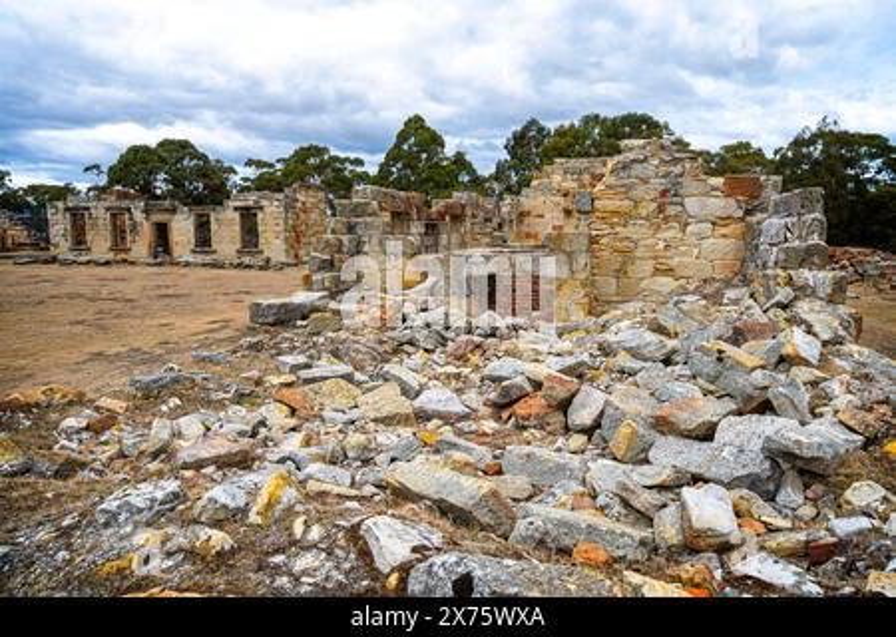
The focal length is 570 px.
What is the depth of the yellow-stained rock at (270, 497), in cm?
239.1
